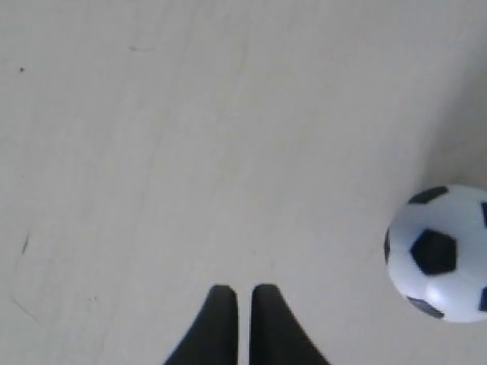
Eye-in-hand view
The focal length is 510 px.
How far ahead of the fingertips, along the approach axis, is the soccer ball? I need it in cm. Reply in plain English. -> The along-axis distance from the fingertips to the soccer ball works out to 0.7 cm.
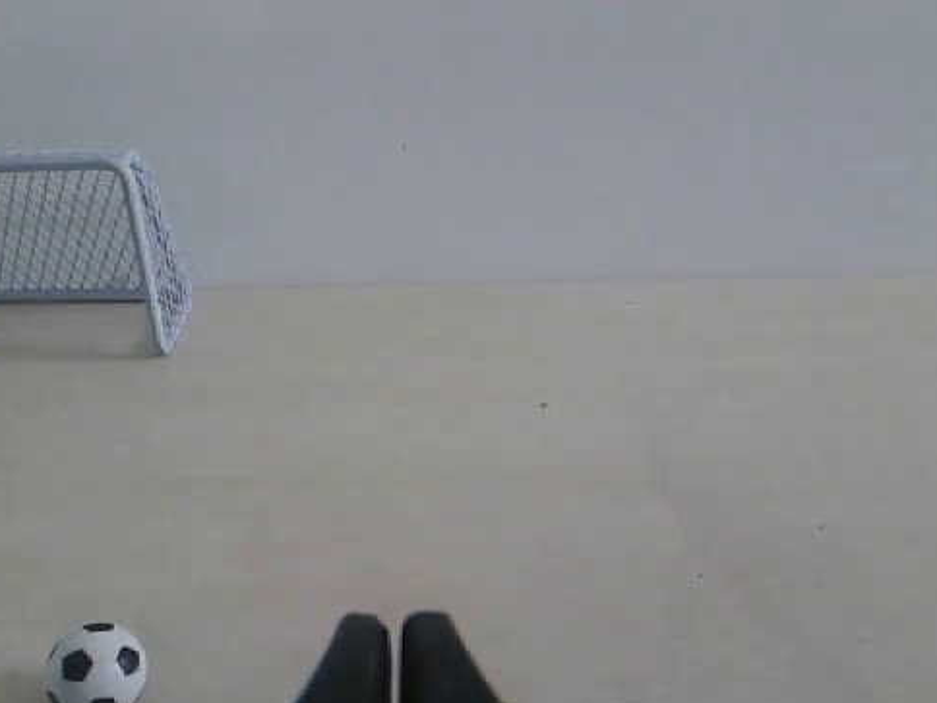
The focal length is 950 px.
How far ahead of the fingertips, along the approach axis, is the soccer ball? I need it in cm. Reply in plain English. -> The along-axis distance from the fingertips to the soccer ball works out to 18.7 cm.
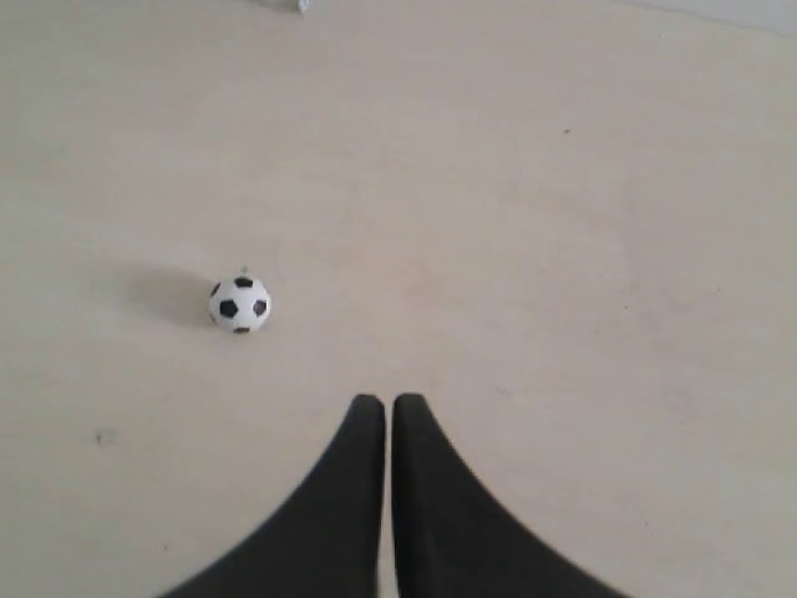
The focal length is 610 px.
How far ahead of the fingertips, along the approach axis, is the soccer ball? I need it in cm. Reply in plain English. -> The along-axis distance from the fingertips to the soccer ball works out to 22.1 cm.
